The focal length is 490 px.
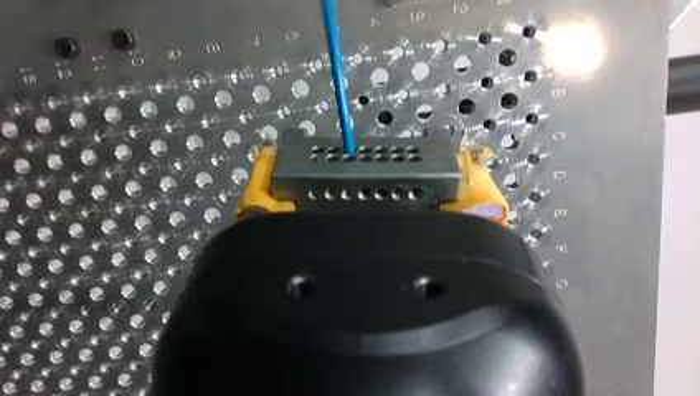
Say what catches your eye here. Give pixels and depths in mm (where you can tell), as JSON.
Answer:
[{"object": "blue cable", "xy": [335, 66]}, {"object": "grey connector", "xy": [367, 169], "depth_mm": 123}]

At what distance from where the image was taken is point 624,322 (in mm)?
271

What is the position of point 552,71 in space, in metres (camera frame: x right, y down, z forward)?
(0.096, -0.062, 0.236)

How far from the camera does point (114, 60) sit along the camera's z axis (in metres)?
0.25

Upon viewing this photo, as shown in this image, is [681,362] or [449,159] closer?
[449,159]

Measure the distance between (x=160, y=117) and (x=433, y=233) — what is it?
0.690 feet

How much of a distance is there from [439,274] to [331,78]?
182 millimetres

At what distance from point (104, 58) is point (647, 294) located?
30.8 cm

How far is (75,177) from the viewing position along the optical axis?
0.898ft

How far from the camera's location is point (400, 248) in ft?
0.28

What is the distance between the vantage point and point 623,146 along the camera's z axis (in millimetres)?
243

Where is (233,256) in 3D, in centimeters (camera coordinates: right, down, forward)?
(-2.0, 0.9, 8.5)

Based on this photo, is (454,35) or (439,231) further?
(454,35)

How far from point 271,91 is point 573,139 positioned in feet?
0.50

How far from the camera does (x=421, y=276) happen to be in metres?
0.08

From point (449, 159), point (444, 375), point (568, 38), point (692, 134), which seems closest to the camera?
point (444, 375)

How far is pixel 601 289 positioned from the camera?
0.873ft

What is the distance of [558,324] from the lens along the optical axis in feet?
0.26
